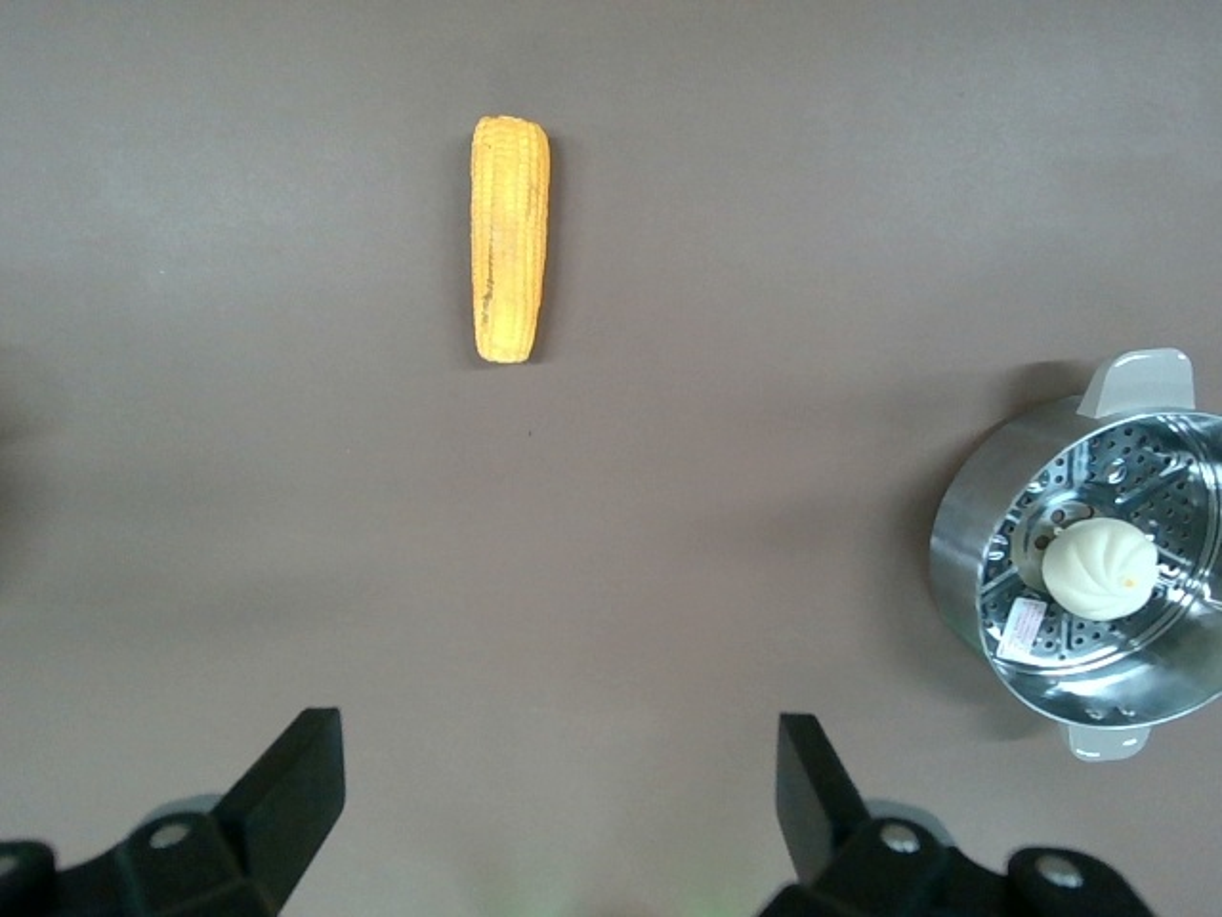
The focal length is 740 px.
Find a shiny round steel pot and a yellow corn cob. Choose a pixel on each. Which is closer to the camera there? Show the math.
Shiny round steel pot: at (1131, 453), depth ≈ 56.0 cm
Yellow corn cob: at (510, 157), depth ≈ 45.2 cm
Depths: 45.2 < 56.0
Closer: yellow corn cob
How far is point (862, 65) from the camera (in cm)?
49.2
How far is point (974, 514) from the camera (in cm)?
52.6
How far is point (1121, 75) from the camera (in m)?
0.501
